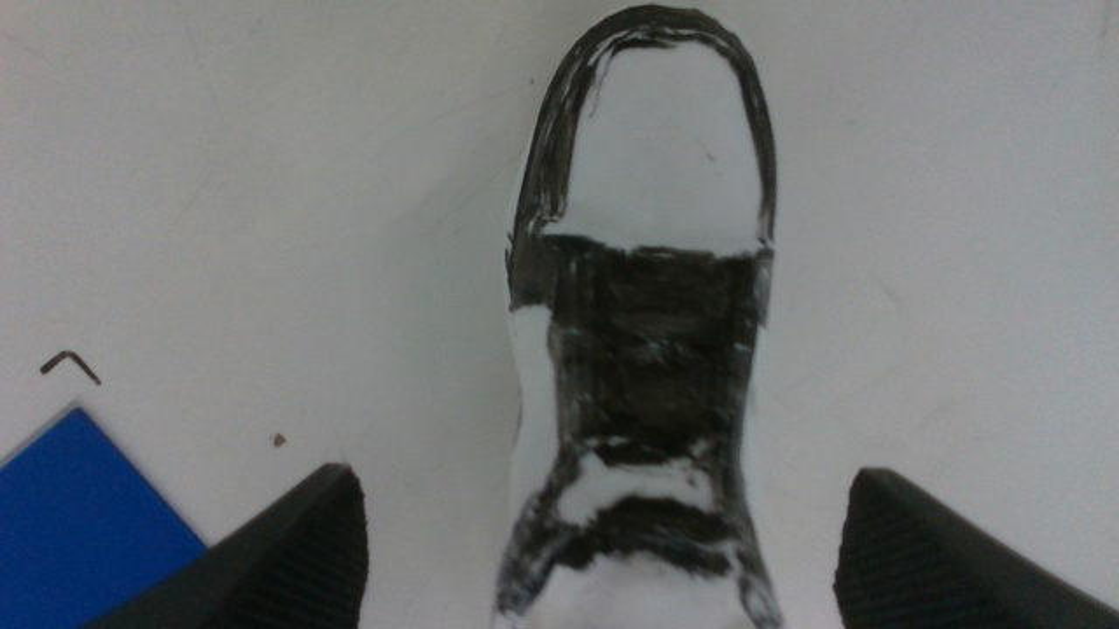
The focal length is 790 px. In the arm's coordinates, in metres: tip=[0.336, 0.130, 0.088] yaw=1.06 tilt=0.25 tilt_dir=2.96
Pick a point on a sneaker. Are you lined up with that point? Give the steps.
Sneaker: pixel (639, 350)
Going straight down, the gripper lands at: (607, 480)
Gap right in the picture ≈ 0.005 m
Gap up in the picture ≈ 0.021 m
Picture right, in the arm's axes = (cos(yaw), sin(yaw)) = (cos(1.06), sin(1.06)) = (0.489, 0.872)
Picture up, in the arm's axes = (-sin(yaw), cos(yaw)) = (-0.872, 0.489)
Move = gap right * picture right + gap up * picture up = 0.005 * (0.489, 0.872) + 0.021 * (-0.872, 0.489) = (-0.016, 0.015) m
New position = tip + move = (0.336, 0.130) + (-0.016, 0.015) = (0.320, 0.145) m
Length of the move = sqrt((-0.016)^2 + 0.015^2) = 0.022 m
Lined up (within 0.02 m)? 0.022 >= 0.02, so no
